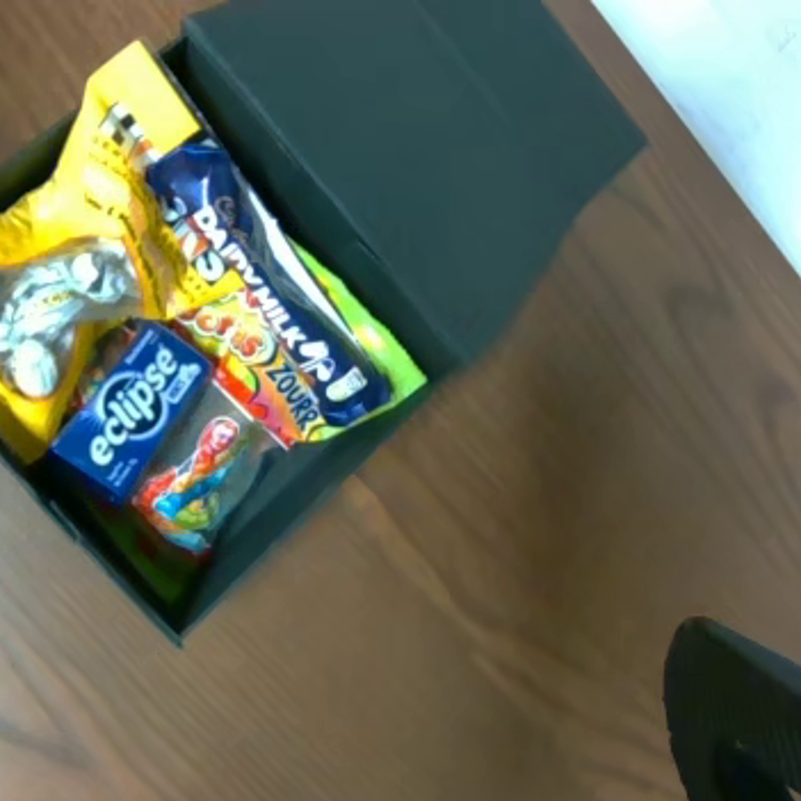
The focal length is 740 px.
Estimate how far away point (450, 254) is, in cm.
36.2
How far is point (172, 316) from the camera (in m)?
0.34
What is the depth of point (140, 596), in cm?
30.2
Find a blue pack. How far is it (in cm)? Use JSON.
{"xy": [112, 434], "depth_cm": 31.9}
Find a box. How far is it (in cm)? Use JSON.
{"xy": [418, 117], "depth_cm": 39.1}
